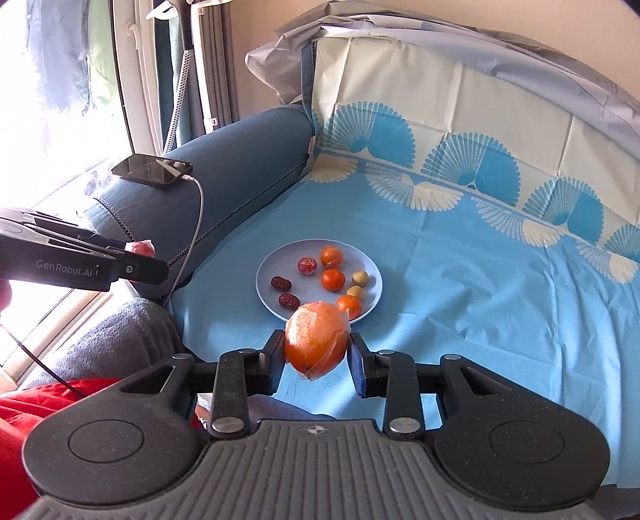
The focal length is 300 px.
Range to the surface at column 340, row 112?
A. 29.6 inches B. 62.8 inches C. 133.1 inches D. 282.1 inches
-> A. 29.6 inches
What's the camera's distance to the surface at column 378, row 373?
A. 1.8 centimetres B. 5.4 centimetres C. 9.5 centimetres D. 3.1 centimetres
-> C. 9.5 centimetres
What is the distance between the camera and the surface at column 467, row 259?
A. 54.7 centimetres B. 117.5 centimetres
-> A. 54.7 centimetres
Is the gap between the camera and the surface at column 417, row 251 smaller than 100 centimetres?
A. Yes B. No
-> A. Yes
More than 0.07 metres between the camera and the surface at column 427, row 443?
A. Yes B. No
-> B. No
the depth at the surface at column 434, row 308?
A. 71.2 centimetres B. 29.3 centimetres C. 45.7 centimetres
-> C. 45.7 centimetres
